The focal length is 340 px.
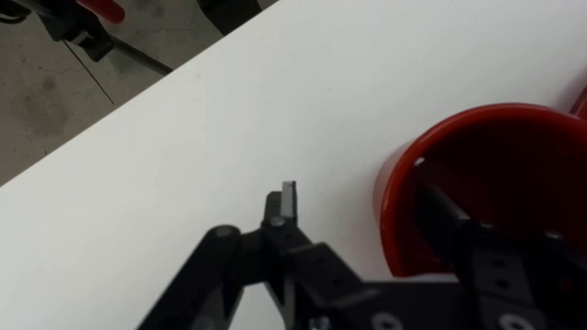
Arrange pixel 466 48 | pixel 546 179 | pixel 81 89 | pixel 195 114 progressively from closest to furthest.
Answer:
pixel 546 179, pixel 466 48, pixel 195 114, pixel 81 89

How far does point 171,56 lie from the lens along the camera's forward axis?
1.214 metres

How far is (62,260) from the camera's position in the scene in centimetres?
24.9

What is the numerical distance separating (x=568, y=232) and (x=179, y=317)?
0.173 m

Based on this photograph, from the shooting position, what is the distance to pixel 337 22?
0.217 metres

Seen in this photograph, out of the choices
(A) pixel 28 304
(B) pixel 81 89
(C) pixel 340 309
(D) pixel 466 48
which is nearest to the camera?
(C) pixel 340 309

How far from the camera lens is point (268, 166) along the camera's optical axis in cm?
22.5

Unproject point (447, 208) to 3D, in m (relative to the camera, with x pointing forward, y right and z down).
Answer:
(0.129, 0.059, 0.016)

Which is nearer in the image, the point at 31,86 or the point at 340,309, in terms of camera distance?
the point at 340,309

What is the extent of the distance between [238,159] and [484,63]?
6.49 inches

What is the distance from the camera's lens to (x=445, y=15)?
0.207 metres

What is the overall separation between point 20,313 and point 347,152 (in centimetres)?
27.2

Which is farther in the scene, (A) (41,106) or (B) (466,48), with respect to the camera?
(A) (41,106)

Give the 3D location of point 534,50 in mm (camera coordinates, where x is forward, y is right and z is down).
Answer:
(200, 142, -69)

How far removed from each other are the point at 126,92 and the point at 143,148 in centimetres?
117.9

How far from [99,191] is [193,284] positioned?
0.189 metres

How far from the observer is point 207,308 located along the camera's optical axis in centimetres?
8.6

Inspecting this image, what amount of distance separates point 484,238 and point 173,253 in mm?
198

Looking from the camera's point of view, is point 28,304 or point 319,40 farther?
point 28,304

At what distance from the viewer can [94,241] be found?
0.803ft

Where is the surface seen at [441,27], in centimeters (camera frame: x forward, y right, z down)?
(20.8, 9.1, -8.5)

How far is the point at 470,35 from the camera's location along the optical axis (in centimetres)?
20.5

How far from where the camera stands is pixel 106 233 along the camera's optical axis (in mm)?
243
